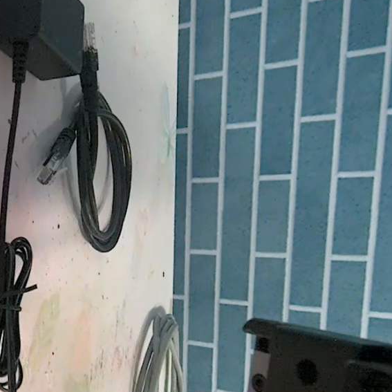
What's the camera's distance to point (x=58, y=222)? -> Around 11.1 in.
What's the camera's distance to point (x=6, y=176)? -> Around 8.5 in.
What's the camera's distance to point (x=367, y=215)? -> Around 26.1 in.
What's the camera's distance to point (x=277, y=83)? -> Around 26.5 in.
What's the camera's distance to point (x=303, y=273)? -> Around 26.6 in.
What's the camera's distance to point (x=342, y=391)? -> Around 5.1 in.
